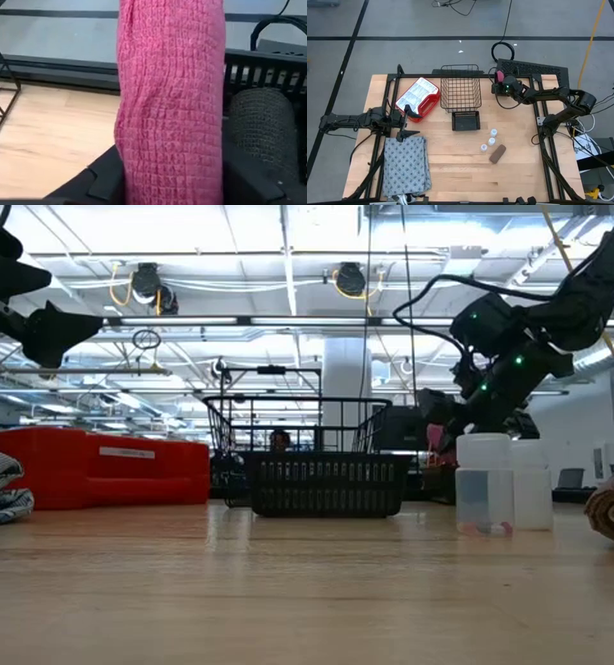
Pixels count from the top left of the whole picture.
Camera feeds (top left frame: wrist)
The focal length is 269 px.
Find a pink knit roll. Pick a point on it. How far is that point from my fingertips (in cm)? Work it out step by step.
Where the fingertips would meet: at (167, 147), depth ≈ 10.9 cm
Pink knit roll: at (170, 57), depth ≈ 7.4 cm
Forward = object depth − fingertip depth = 7.4 − 10.9 = -3.5 cm
Right of the fingertips ≈ -0.2 cm
Down from the fingertips ≈ -3.1 cm
Straight-line distance = √(forward² + right² + down²) = √((-3.5)² + (-0.2)² + (-3.1)²) = 4.7 cm
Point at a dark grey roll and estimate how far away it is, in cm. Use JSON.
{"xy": [261, 139], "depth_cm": 13.9}
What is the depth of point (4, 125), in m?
0.230
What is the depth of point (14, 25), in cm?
180.2
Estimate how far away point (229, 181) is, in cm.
7.8
